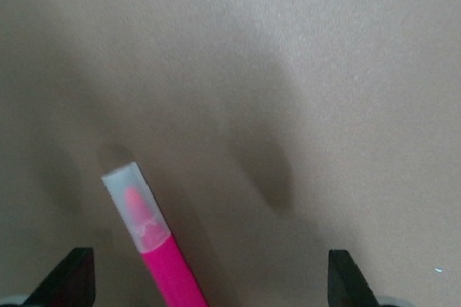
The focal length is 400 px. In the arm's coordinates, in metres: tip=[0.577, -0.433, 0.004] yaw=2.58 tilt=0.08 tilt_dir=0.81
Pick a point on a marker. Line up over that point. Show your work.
Marker: pixel (172, 268)
Spot straight below the gripper: (214, 245)
Offset right in the picture ~ -0.018 m
Offset up in the picture ~ -0.009 m
Picture right, in the arm's axes = (cos(yaw), sin(yaw)) = (cos(2.58), sin(2.58)) = (-0.846, 0.533)
Picture up, in the arm's axes = (-sin(yaw), cos(yaw)) = (-0.533, -0.846)
Move = offset right * picture right + offset up * picture up = -0.018 * (-0.846, 0.533) + (-0.009) * (-0.533, -0.846) = (0.020, -0.002) m
New position = tip + move = (0.577, -0.433) + (0.020, -0.002) = (0.597, -0.435) m
Length of the move = sqrt(0.020**2 + (-0.002)**2) = 0.02010 m
Lined up already (within 0.02 m)? 0.02010 >= 0.02, so no
